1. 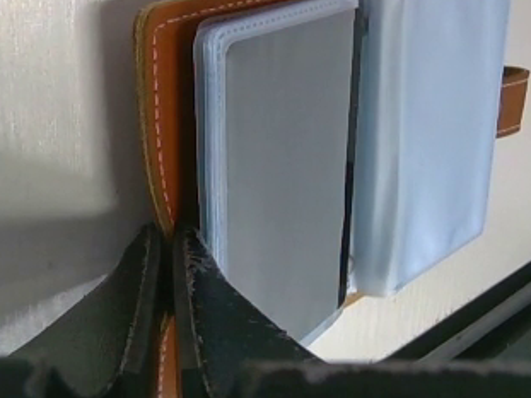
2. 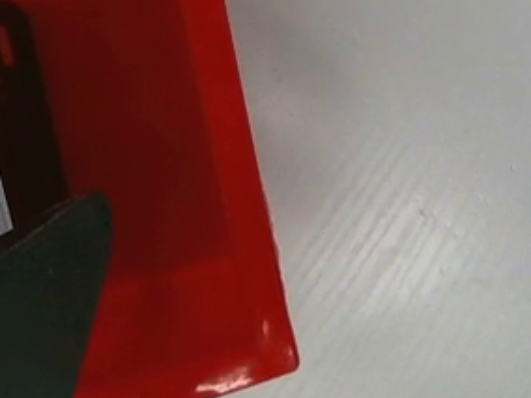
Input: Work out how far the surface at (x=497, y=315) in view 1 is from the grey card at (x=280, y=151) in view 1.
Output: 19.8 cm
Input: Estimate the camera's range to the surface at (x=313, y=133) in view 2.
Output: 25.8 cm
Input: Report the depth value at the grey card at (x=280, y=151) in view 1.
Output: 15.0 cm
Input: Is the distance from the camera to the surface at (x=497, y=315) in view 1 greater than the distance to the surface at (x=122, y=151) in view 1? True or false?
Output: True
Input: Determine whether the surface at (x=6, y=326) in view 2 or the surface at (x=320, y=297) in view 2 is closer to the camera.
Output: The surface at (x=6, y=326) in view 2
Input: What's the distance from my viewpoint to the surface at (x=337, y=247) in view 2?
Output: 26.6 cm
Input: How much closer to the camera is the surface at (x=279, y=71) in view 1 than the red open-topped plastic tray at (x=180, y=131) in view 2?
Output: 11.2 cm
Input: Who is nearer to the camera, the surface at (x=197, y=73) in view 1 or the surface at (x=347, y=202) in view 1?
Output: The surface at (x=197, y=73) in view 1
